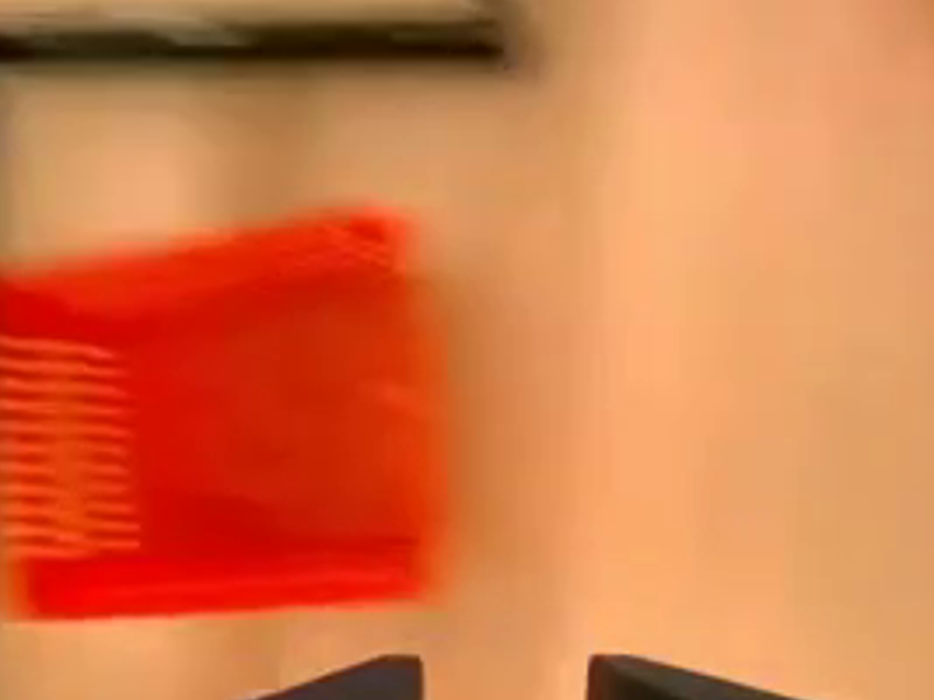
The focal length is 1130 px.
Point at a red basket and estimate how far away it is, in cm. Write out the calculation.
Pixel: (194, 383)
Edges: (179, 245), (208, 611)
Span in pixels = sqrt((208 - 179)^2 + (611 - 245)^2) = 367 px
Real span: about 12.3 cm
Distance = focal length * real span / span in pixels = 1130 * 12.3 / 367 = 37.9 cm
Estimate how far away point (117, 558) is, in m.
0.415
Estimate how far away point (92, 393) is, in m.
0.423
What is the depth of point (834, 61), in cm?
34.9
